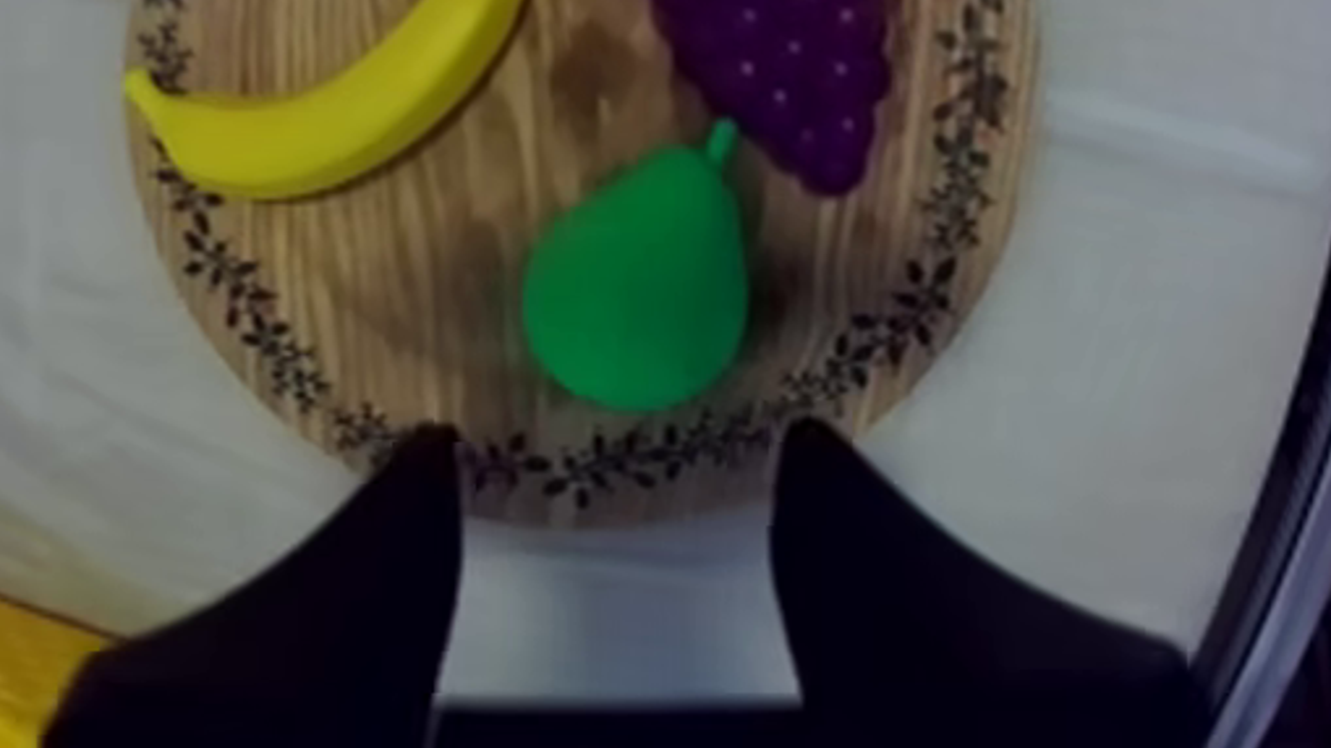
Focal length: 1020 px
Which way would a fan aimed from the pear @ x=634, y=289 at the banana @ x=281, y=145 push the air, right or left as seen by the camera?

Left.

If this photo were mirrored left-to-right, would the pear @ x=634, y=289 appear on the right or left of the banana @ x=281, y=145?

Left.

